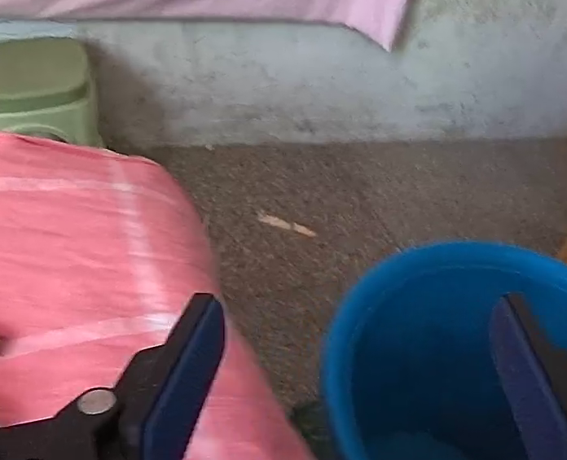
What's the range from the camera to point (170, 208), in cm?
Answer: 28.2 cm
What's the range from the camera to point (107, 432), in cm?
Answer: 7.6 cm
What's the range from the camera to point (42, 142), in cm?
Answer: 27.8 cm
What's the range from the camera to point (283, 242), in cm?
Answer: 99.9 cm
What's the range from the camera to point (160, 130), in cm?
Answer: 110.5 cm
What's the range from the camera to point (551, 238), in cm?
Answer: 118.7 cm
